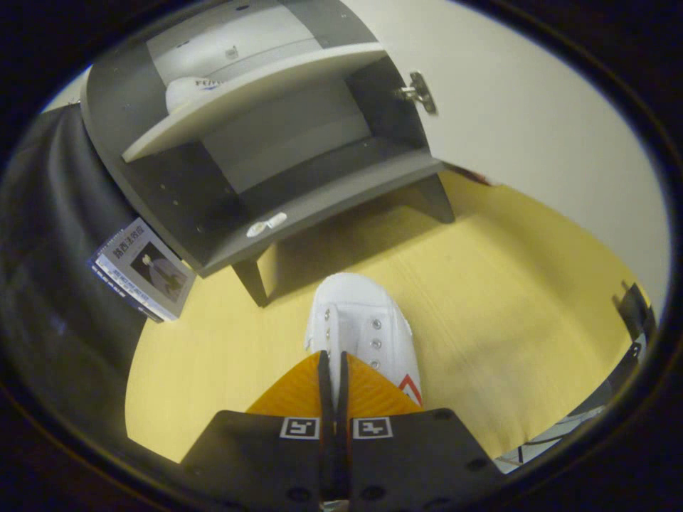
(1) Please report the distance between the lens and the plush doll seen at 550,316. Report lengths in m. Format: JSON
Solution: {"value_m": null}
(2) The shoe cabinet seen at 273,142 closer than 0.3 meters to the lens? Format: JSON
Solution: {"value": false}
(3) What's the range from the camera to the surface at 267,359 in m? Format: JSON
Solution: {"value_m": 0.268}
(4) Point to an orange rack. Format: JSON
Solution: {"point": null}
